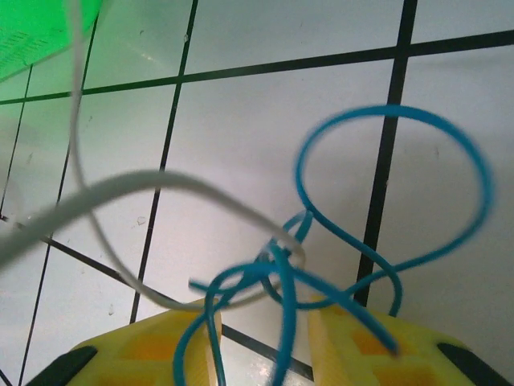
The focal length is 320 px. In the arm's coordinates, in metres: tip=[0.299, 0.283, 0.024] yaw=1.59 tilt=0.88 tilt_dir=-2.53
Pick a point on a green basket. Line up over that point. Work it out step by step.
Green basket: pixel (34, 31)
Spot straight below the gripper: (282, 309)
Error right in the image ≈ -0.149 m
Error up in the image ≈ 0.158 m
Image right, in the arm's axes = (cos(yaw), sin(yaw)) = (cos(1.59), sin(1.59)) = (-0.019, 1.000)
Image up, in the arm's axes = (-sin(yaw), cos(yaw)) = (-1.000, -0.019)
Move = error right * image right + error up * image up = -0.149 * (-0.019, 1.000) + 0.158 * (-1.000, -0.019) = (-0.155, -0.152) m
Goal = tip + move = (0.299, 0.283) + (-0.155, -0.152) = (0.144, 0.131) m
Length of the move = sqrt((-0.155)^2 + (-0.152)^2) = 0.217 m
Lined up to begin with (within 0.02 m)? 0.217 >= 0.02, so no
